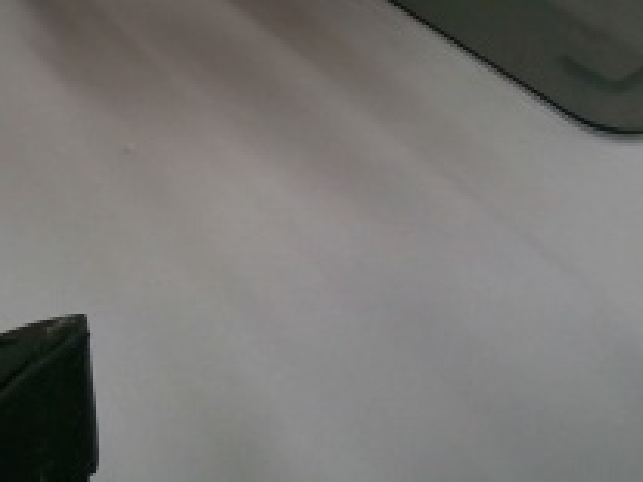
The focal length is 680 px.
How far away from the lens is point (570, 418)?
139mm

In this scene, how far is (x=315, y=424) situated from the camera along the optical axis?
0.468 ft

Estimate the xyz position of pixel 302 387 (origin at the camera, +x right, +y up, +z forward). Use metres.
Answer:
(-0.004, -0.032, 0.148)

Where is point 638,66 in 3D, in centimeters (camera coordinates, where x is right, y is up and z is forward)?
(9.8, 5.4, 20.8)

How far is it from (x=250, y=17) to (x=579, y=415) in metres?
0.168

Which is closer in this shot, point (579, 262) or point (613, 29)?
point (579, 262)

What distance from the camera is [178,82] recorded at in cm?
21.7

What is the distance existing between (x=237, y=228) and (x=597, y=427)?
0.099m

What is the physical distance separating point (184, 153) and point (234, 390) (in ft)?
0.254

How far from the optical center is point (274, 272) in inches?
6.63

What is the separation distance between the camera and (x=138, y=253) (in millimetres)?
175

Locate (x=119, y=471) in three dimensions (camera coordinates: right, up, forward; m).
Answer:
(-0.042, -0.048, 0.139)

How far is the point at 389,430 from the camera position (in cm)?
14.1

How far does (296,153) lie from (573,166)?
0.253 ft

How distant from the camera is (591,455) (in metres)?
0.134

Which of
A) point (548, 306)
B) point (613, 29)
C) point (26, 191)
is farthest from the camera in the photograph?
point (613, 29)

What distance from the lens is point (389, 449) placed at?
13.8 centimetres

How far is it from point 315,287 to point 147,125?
0.257ft

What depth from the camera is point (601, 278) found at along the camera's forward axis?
0.530 feet

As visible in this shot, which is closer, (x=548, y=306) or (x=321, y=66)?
(x=548, y=306)

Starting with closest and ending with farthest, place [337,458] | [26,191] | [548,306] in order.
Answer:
1. [337,458]
2. [548,306]
3. [26,191]

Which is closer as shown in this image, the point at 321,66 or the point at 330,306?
the point at 330,306
